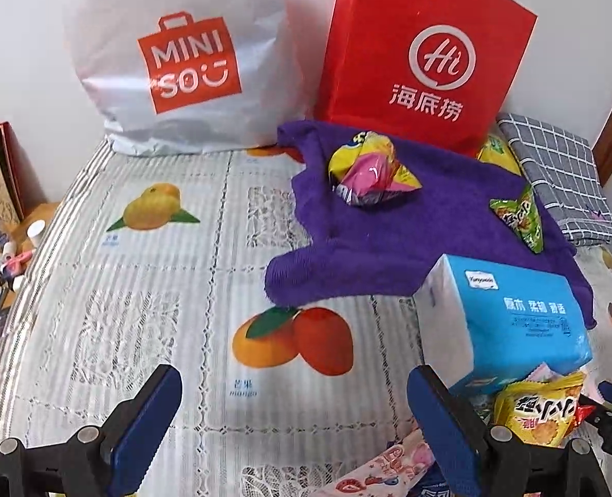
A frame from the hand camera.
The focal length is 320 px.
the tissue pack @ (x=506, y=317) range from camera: 18 centimeters.
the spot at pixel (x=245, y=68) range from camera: 26 centimeters.
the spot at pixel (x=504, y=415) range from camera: 15 centimeters.
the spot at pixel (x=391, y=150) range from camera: 29 centimeters.
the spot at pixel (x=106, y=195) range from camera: 27 centimeters.
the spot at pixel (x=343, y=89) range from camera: 33 centimeters.
